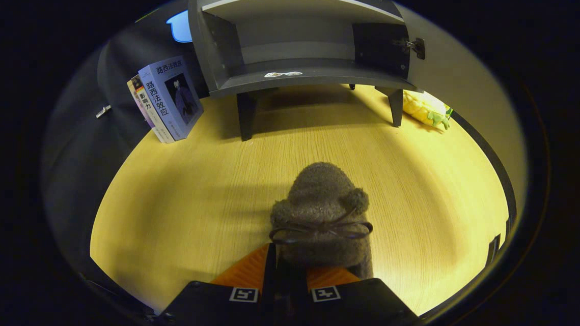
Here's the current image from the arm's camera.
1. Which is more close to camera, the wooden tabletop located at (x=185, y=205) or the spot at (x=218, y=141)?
The wooden tabletop located at (x=185, y=205).
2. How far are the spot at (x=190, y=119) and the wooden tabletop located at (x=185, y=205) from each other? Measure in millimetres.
280 millimetres.
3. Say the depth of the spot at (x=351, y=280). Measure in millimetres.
69 millimetres.
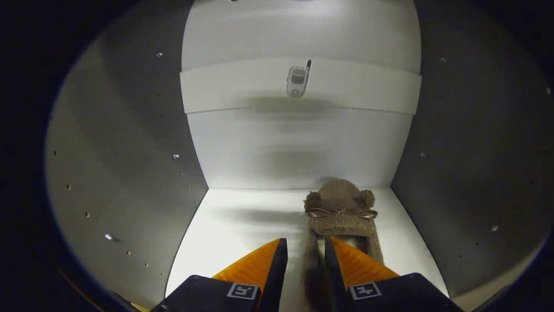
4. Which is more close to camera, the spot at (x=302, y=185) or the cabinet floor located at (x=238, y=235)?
The cabinet floor located at (x=238, y=235).
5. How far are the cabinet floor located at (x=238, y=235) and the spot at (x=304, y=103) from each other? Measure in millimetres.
214 millimetres.
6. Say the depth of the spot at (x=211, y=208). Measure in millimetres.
262 millimetres.
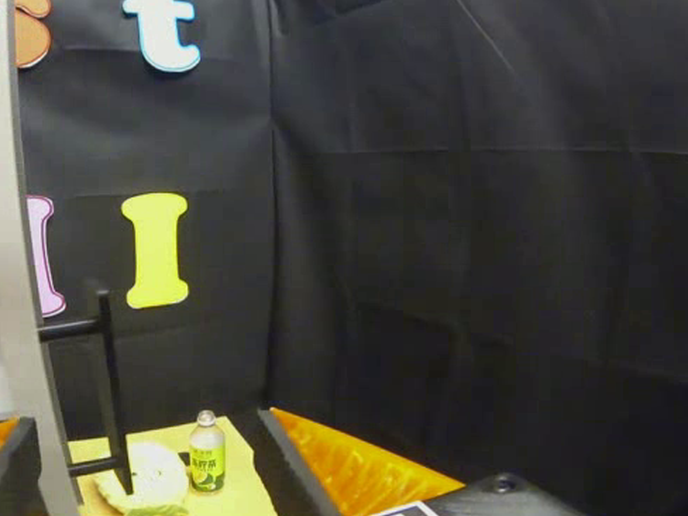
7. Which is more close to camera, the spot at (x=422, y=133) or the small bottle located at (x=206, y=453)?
The small bottle located at (x=206, y=453).
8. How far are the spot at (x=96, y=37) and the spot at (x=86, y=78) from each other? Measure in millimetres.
126 millimetres.
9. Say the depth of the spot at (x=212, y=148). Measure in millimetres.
1103 millimetres.
